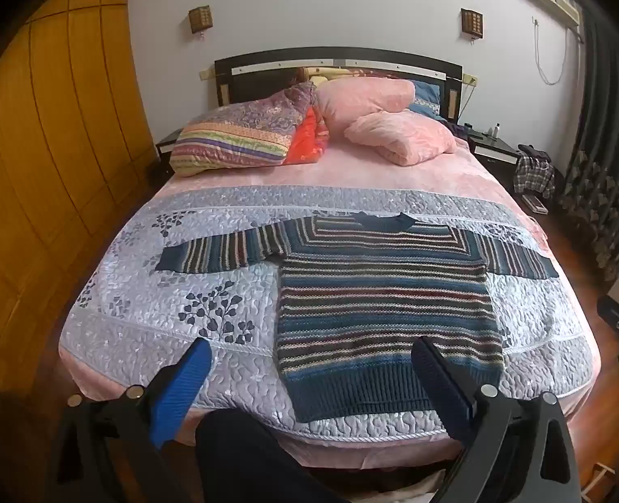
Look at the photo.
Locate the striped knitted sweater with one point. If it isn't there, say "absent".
(384,300)
